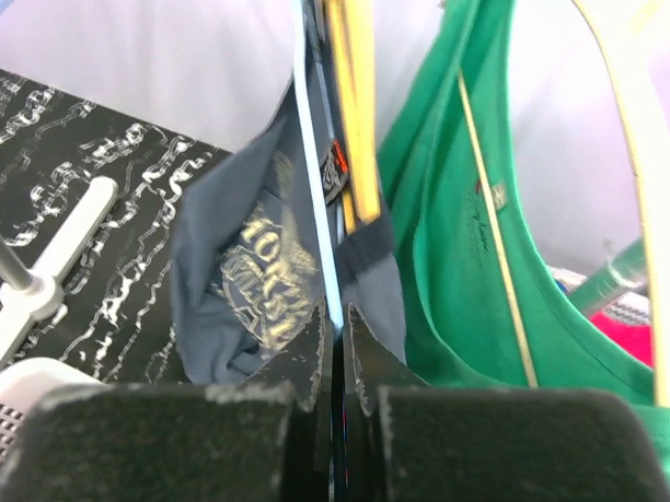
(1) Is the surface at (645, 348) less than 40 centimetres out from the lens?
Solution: No
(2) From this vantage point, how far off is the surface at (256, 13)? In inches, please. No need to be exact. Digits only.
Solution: 20
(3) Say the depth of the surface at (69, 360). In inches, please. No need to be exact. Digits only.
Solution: 20
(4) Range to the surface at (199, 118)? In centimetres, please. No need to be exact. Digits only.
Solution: 68
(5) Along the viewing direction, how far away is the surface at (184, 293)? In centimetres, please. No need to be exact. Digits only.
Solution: 52
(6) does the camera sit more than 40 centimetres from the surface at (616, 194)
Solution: Yes
